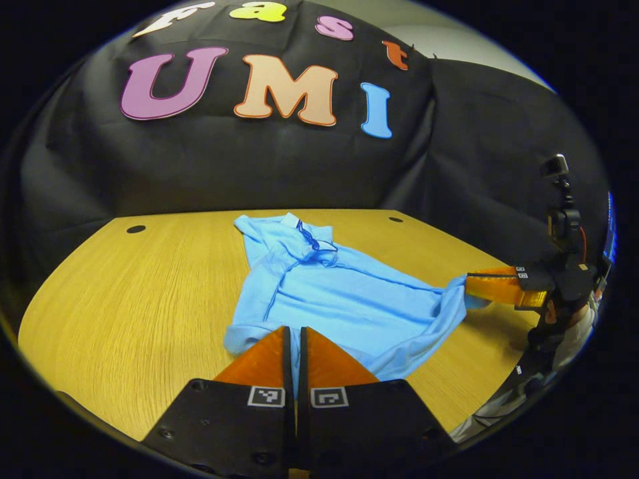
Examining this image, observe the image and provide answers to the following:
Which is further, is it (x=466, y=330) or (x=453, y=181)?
(x=453, y=181)

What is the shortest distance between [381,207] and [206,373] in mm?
846

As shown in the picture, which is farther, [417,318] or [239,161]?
[239,161]

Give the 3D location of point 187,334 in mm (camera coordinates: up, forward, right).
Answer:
(-115, 171, -137)

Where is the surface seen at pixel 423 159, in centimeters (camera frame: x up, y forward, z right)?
(40.8, 82.8, 47.8)

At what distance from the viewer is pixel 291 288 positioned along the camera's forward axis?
10.75 inches

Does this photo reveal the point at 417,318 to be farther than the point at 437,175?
No

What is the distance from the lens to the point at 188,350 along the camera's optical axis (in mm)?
153

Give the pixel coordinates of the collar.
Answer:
[312, 235]

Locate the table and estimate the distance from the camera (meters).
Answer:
(140,313), 0.174 meters

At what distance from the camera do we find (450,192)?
73.7 centimetres

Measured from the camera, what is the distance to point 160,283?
239 mm

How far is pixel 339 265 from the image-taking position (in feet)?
1.127

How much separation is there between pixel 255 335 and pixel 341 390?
0.093 metres

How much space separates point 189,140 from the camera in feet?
1.505

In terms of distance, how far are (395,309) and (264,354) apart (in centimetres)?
19.7

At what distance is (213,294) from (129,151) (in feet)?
1.857

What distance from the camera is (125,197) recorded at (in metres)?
0.435

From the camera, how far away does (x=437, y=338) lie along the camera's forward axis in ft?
0.614
